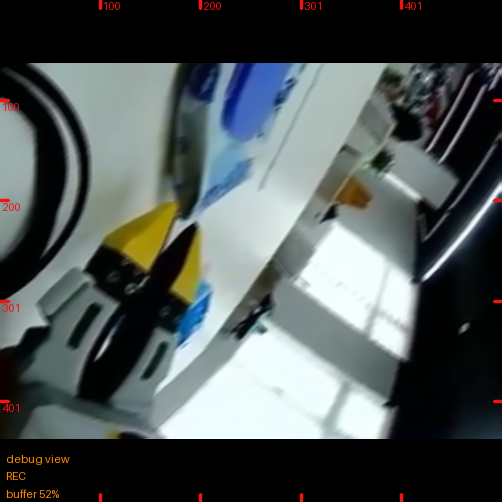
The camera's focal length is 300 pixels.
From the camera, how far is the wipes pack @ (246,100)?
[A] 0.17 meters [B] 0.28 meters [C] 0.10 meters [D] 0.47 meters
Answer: A
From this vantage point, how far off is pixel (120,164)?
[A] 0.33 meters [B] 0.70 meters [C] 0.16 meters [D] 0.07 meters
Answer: C
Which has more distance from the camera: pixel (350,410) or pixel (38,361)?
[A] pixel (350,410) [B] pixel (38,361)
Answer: A
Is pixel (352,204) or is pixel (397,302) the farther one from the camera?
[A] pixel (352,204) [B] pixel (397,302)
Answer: B
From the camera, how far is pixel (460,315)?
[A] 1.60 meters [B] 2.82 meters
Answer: B
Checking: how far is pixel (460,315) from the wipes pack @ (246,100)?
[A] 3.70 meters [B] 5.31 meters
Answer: A
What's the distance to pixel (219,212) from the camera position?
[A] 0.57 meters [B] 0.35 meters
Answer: B
